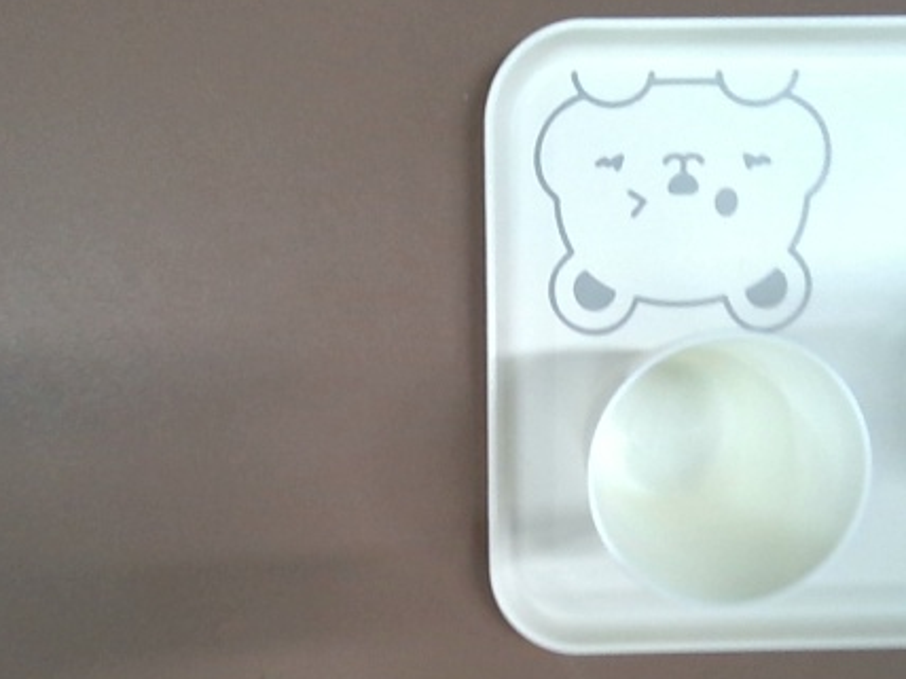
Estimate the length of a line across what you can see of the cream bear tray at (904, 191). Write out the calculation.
Actual size ≈ 22.5 cm
Edges: (813, 20), (819, 646)
Size in the image = √((819 − 813)² + (646 − 20)²) = 626 px
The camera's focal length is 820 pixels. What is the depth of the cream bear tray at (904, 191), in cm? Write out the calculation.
Distance from the camera = focal length × actual size ÷ size in the image = 820 × 22.5 ÷ 626 = 29.5 cm
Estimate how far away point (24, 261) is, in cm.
29.4
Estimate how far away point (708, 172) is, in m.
0.29
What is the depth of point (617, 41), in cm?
28.0
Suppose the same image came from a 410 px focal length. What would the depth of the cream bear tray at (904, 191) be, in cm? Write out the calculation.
Distance from the camera = focal length × actual size ÷ size in the image = 410 × 22.5 ÷ 626 = 14.7 cm
